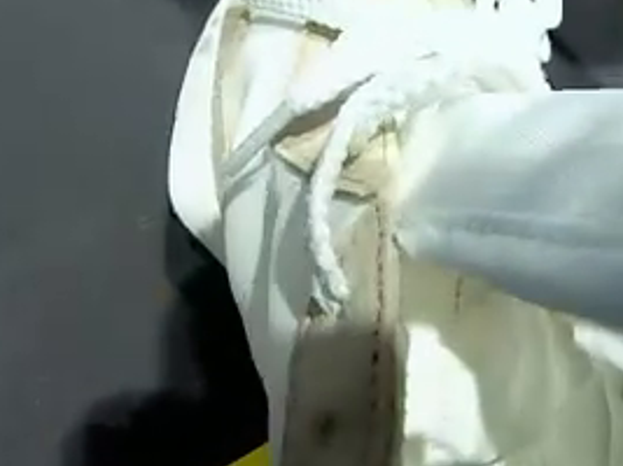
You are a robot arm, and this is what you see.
> i need the depth for pixel (x=603, y=10)
Answer in a sentence.
Pixel (x=603, y=10) sits about 31.8cm away.
> what is distance between pixel (x=94, y=262) and pixel (x=113, y=175)
Tell me briefly.
roughly 4.0cm
> So how far away from us is pixel (x=166, y=110) in this picture? Tell me briefly.
Maybe 22.5cm.
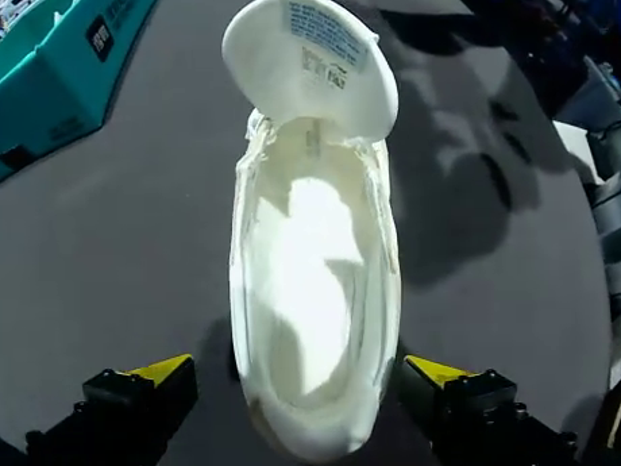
> i need the depth for pixel (x=477, y=280)
Answer in a sentence.
Pixel (x=477, y=280) sits about 21.5cm away.
> what is distance between pixel (x=101, y=345) and pixel (x=477, y=280)
Tell me briefly.
roughly 33.4cm
> So how far away from us is pixel (x=146, y=222) in this picture? Tell me briefly.
Maybe 22.1cm.
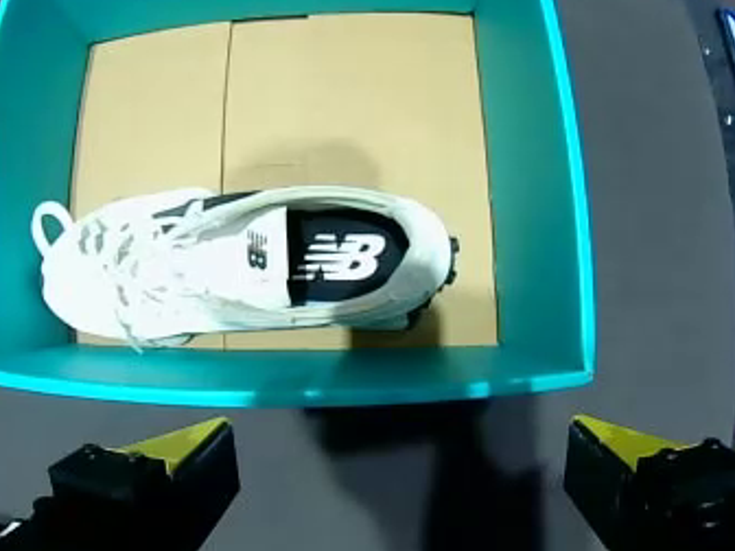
> i need the depth for pixel (x=506, y=374)
Answer in a sentence.
Pixel (x=506, y=374) sits about 22.5cm away.
> what is distance between pixel (x=519, y=125) and pixel (x=250, y=353)
Tell me briefly.
roughly 24.4cm
> So how far away from us is pixel (x=600, y=108) in this picture? Tell me briefly.
Maybe 37.0cm.
